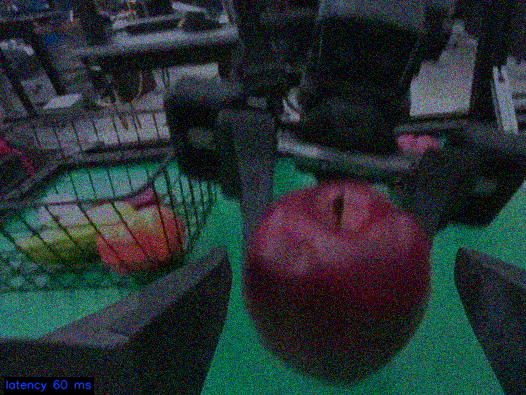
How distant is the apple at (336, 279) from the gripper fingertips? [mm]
I'd put it at 11 mm.
